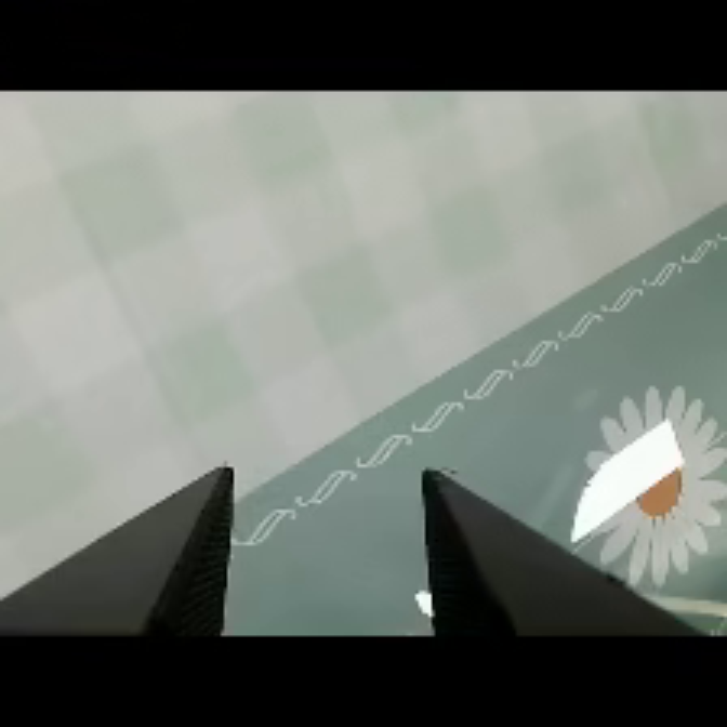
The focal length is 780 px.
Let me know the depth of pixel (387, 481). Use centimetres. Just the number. 38.7
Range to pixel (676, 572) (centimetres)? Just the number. 47.5
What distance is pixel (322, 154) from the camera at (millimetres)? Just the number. 362
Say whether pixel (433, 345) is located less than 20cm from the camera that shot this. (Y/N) N
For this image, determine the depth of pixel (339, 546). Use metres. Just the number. 0.376
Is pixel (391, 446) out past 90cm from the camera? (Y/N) N
